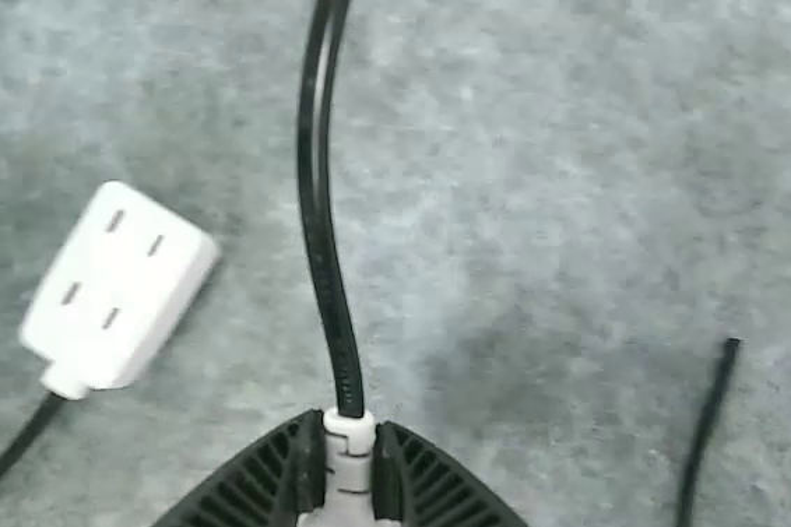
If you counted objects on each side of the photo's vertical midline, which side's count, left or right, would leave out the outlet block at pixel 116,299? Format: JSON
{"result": "right"}
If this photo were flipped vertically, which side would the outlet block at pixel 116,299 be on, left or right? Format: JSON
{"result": "left"}
